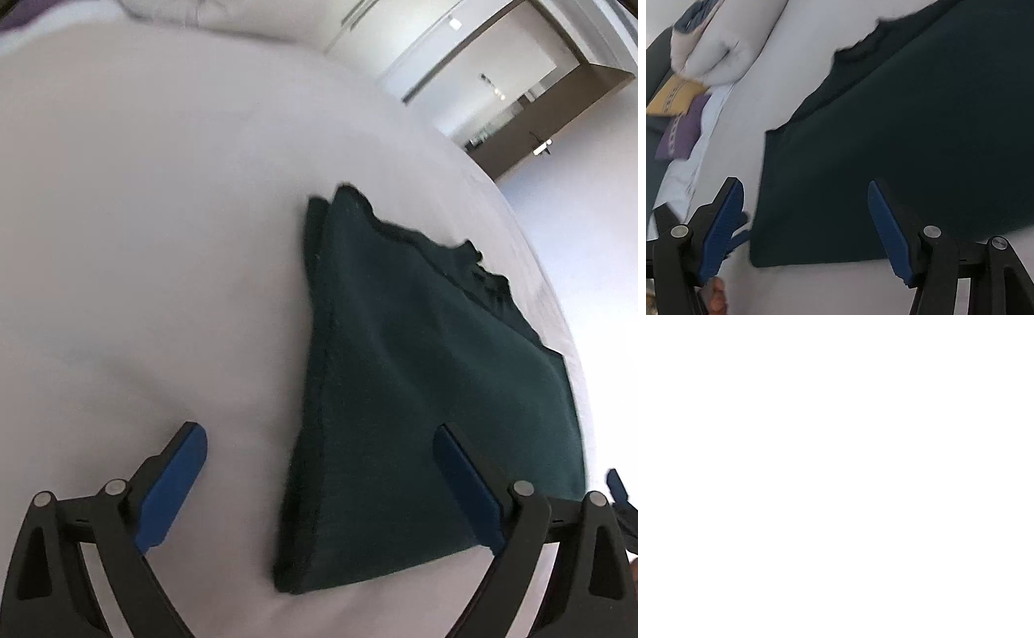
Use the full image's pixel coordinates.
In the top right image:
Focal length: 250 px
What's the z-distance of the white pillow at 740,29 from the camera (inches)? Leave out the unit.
39
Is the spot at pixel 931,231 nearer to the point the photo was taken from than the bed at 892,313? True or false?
True.
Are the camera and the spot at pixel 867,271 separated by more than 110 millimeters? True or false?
True.
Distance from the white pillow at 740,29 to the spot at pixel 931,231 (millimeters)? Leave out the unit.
1198
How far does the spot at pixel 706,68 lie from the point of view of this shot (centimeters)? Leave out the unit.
112
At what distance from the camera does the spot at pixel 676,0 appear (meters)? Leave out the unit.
2.08
